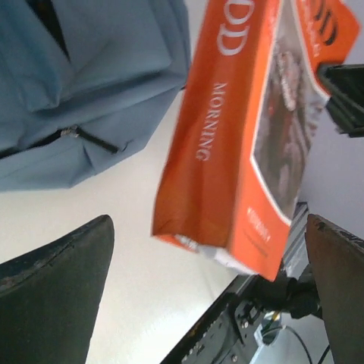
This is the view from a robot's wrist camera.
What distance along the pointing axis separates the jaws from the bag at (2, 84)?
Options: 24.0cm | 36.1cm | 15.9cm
15.9cm
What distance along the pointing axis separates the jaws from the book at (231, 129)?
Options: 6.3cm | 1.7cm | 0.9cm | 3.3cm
3.3cm
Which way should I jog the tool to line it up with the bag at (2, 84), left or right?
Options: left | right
left
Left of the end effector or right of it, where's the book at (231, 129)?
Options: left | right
right
